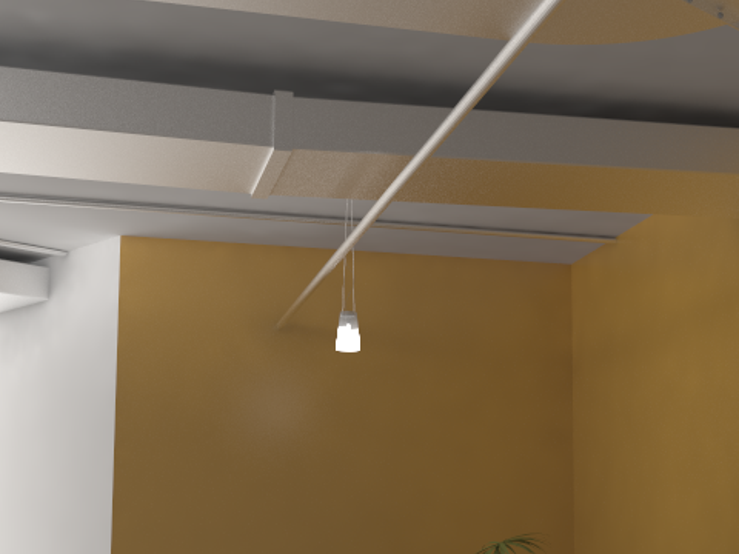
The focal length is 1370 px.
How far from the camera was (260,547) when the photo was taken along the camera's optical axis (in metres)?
11.5

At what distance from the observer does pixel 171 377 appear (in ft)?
38.1

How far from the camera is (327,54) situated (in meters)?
7.62

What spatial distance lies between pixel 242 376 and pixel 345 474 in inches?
48.1

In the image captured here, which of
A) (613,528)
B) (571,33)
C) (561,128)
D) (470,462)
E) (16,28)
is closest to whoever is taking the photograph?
(571,33)

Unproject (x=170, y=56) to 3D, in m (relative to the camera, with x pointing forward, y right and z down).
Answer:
(7.70, -1.08, -1.20)

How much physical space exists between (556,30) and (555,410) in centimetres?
658

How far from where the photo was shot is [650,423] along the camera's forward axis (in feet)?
34.7

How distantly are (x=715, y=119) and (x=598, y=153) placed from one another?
979 mm

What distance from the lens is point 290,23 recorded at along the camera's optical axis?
7.21 m

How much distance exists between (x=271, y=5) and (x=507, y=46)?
1103 millimetres

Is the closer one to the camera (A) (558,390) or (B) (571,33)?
(B) (571,33)

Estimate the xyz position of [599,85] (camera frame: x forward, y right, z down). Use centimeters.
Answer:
(797, 134, -111)

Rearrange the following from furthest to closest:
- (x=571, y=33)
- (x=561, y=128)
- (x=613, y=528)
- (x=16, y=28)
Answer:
1. (x=613, y=528)
2. (x=561, y=128)
3. (x=16, y=28)
4. (x=571, y=33)

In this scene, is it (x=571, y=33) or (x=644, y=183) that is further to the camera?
(x=644, y=183)

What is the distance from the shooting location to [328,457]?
11759 millimetres

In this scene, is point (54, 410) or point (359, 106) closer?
point (359, 106)

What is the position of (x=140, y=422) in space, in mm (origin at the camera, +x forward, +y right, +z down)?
(11500, -1897, 1217)

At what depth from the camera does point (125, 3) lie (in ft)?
23.1

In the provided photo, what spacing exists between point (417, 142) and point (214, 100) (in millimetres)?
1142

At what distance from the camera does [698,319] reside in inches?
387

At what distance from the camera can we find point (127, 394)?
11526 mm

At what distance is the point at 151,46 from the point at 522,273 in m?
5.64
